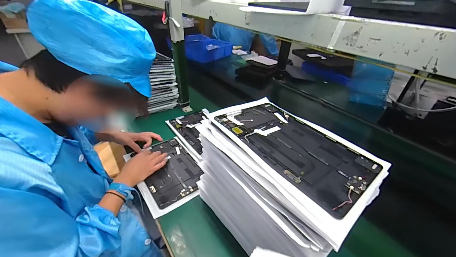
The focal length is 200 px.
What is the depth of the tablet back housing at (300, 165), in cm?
35.7
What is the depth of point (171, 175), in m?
0.644
